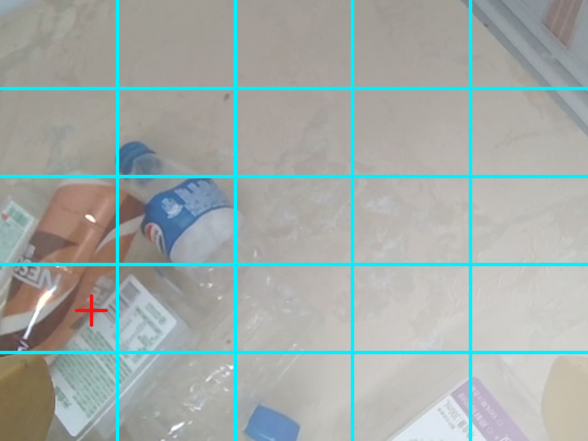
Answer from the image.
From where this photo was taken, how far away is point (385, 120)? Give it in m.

0.391 meters

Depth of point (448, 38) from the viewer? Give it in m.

0.405 meters

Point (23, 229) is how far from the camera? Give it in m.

0.341 meters

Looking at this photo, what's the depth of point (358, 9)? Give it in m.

0.436 meters

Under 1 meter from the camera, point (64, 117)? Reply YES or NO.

YES

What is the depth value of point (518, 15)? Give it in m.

0.454 meters

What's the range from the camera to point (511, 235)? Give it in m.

0.339 meters

